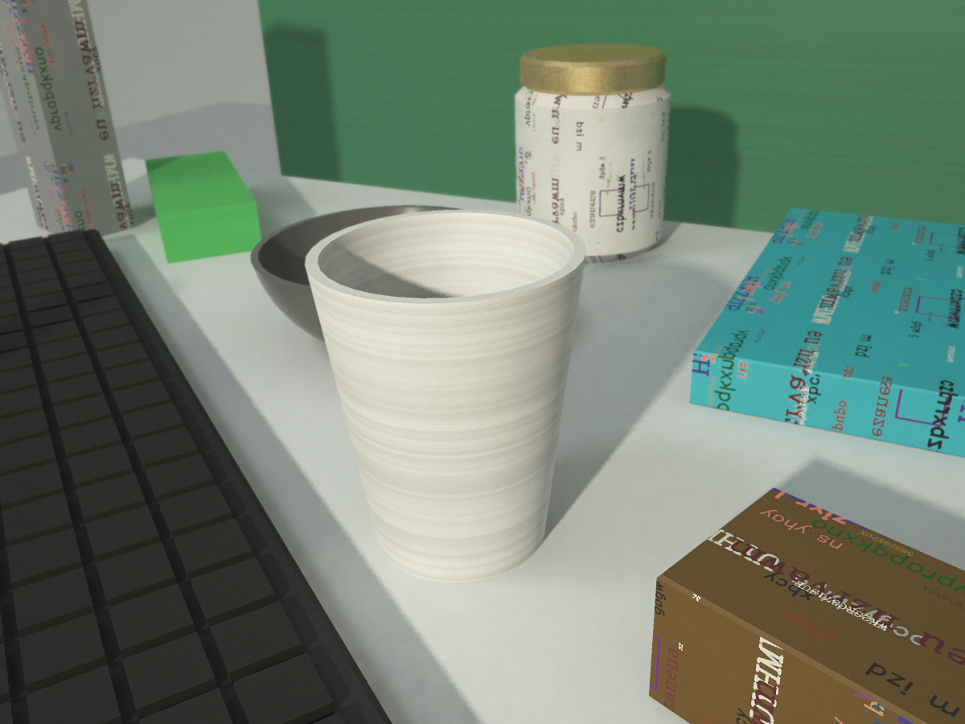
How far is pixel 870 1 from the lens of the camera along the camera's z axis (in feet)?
1.90

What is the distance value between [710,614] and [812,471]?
0.12 m

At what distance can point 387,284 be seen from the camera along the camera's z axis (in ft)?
0.82

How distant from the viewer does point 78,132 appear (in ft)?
1.62

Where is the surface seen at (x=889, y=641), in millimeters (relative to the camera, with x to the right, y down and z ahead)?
(75, 52, 165)

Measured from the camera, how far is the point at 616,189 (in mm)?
431

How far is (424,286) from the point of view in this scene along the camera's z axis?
0.26m

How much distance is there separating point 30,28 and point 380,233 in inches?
12.98

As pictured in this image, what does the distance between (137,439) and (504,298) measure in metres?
0.15

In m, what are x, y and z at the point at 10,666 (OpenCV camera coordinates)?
(-0.104, 0.067, 0.196)

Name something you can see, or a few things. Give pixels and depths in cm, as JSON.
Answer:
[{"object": "block", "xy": [202, 207], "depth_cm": 47.1}, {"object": "jar", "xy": [594, 144], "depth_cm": 42.0}]

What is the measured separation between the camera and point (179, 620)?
0.20 m

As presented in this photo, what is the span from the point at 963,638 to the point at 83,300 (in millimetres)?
349

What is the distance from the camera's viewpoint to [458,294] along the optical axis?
25.7 centimetres

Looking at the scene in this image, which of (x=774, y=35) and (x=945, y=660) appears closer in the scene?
(x=945, y=660)

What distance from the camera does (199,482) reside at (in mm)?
253

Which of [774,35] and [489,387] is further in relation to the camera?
[774,35]

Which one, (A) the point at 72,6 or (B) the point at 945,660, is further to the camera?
(A) the point at 72,6
